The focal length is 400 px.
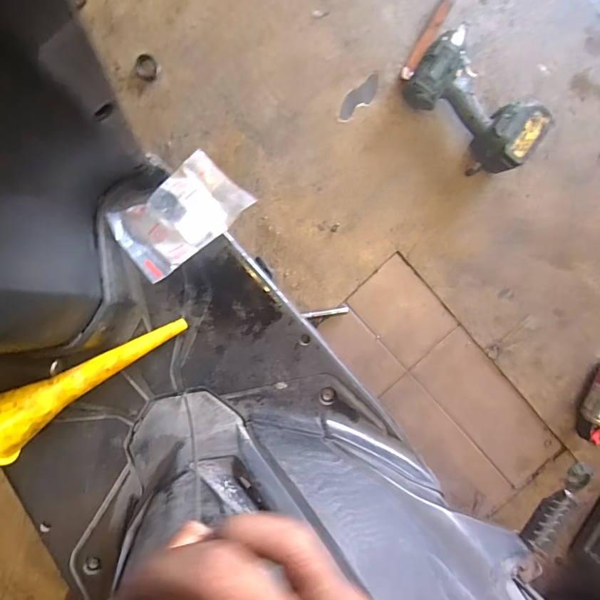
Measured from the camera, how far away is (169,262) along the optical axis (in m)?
0.414

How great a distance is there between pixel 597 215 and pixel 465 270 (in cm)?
32.5

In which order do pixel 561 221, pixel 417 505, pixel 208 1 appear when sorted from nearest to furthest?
1. pixel 417 505
2. pixel 208 1
3. pixel 561 221

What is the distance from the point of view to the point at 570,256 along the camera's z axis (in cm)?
85.0

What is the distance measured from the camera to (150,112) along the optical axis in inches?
26.90

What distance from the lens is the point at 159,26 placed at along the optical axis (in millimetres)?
670

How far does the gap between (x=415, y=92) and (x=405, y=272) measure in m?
0.321

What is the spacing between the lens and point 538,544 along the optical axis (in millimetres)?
450

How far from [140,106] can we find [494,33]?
0.669 metres

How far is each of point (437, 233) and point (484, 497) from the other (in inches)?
23.58

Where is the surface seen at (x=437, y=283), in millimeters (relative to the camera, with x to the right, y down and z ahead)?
(280, -34, 808)

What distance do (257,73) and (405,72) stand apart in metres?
0.272

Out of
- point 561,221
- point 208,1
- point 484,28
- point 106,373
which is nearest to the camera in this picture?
point 106,373

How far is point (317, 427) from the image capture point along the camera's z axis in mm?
461

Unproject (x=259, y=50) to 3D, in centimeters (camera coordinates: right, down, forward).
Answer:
(-7.0, -43.4, 69.0)

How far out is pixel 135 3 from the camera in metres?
0.659

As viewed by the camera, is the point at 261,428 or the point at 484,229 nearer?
the point at 261,428

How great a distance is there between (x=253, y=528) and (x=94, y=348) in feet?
1.239

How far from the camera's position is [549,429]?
879mm

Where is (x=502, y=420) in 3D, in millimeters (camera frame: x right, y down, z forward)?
(440, 261, 865)

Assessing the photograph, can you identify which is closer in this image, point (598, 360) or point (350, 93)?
point (350, 93)

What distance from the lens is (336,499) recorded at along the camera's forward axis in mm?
361

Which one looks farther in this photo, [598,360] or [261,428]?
[598,360]
